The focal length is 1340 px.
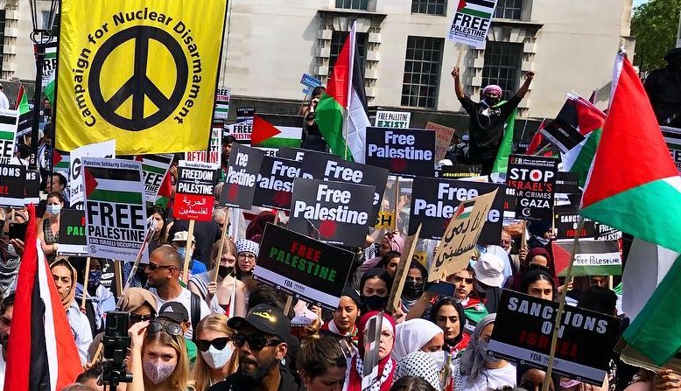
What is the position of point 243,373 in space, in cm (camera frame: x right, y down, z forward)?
(-43, 80, 600)

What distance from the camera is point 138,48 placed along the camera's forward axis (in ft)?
28.6

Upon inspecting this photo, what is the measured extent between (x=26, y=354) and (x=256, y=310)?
47.5 inches

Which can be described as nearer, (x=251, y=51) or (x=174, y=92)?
(x=174, y=92)

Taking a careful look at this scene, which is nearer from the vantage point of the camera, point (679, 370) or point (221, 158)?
point (679, 370)

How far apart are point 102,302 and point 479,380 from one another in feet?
11.4

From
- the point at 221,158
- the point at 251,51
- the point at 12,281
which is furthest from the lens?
the point at 251,51

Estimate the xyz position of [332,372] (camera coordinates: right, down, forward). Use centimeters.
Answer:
(-4, 83, 627)

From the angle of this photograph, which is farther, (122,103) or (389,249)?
(389,249)

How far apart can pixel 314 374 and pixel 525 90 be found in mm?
11826

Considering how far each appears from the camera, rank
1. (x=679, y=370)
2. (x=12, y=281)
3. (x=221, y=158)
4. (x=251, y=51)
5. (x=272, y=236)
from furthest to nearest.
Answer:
(x=251, y=51) > (x=221, y=158) > (x=12, y=281) > (x=272, y=236) > (x=679, y=370)

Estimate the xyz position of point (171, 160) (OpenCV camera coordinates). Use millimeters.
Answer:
(-1517, -314, 12031)

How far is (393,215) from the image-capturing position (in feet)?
40.9

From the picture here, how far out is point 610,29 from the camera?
115 ft

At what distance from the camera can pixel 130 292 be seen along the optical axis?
764 centimetres

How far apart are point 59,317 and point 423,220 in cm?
426

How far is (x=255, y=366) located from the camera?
6.04 meters

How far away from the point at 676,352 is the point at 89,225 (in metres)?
4.52

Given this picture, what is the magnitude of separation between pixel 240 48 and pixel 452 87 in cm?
563

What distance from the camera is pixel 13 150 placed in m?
14.3

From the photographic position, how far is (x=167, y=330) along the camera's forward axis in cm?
653

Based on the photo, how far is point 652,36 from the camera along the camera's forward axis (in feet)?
201

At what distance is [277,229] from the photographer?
8266mm
